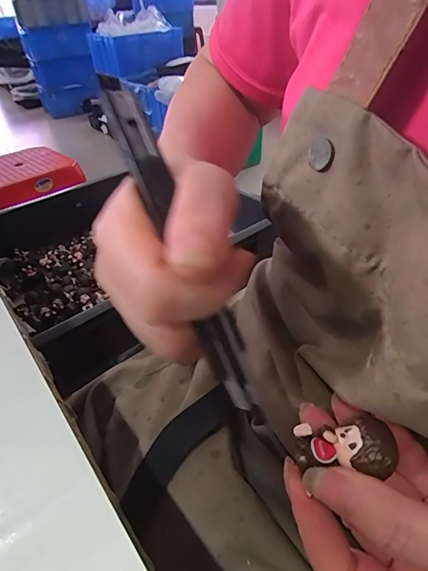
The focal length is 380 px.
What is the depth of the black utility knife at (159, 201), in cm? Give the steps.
Edge pixels: (109, 76), (256, 424)
Actual size parallel to the image plane ≈ 14.5 cm
Size in pixels = √((256 - 109)² + (424 - 76)²) = 378 px
Distance = focal length × actual size / size in pixels = 380 × 14.5 / 378 = 14.6 cm
